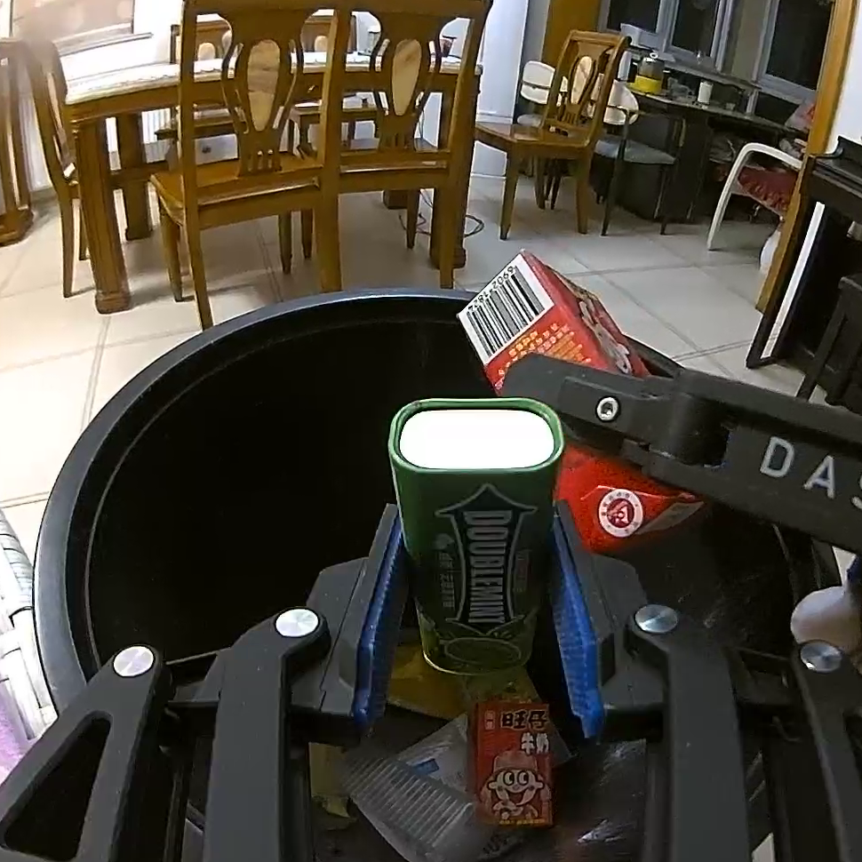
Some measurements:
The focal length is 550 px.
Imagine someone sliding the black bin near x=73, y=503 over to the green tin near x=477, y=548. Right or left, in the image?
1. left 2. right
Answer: 2. right
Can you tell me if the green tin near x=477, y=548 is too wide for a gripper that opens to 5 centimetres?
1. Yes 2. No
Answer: 2. No
